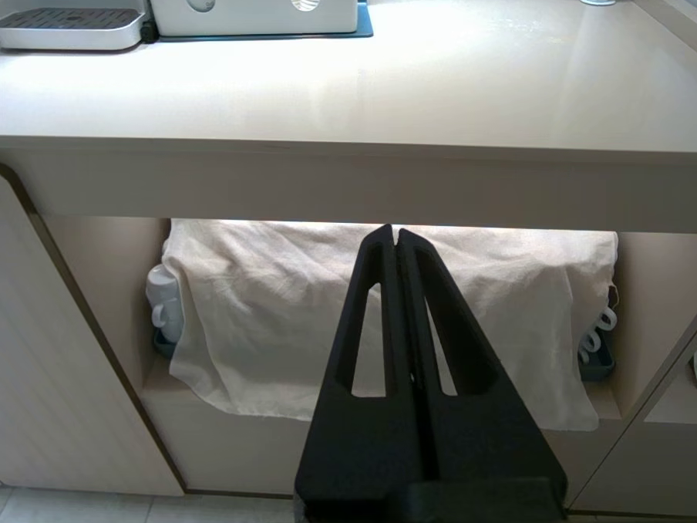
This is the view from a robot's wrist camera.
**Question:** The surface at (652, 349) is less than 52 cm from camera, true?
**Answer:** No

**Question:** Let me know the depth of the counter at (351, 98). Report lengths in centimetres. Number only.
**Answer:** 55.7

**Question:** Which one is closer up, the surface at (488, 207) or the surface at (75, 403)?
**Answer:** surface at (488, 207)

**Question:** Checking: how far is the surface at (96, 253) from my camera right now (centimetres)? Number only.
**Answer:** 69.3

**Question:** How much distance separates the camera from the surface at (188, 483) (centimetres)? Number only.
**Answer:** 107.5

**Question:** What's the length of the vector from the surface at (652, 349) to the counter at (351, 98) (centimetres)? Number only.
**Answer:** 57.3

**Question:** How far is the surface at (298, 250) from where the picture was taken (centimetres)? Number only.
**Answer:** 83.9

